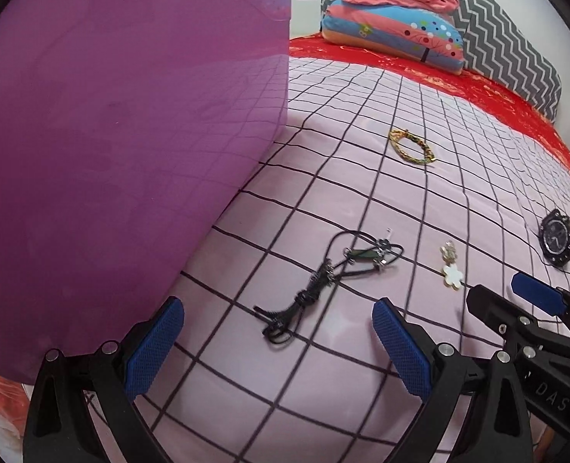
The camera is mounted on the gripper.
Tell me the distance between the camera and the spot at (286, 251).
Around 147 mm.
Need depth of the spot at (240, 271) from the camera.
Around 138 mm.
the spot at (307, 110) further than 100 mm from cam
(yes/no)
Yes.
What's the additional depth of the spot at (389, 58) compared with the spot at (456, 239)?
Around 504 mm.
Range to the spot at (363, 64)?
Around 529 mm.
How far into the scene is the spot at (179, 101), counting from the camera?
Around 80 mm.
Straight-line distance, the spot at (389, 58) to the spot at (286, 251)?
Around 936 mm.
